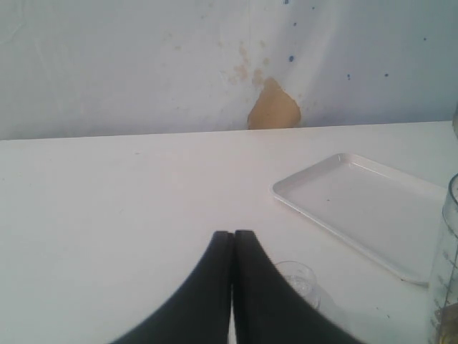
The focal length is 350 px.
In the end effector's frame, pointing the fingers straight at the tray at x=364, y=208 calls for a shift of 6.9 inches to the right and 6.0 inches down.
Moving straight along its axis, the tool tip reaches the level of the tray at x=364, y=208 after 11.9 inches.
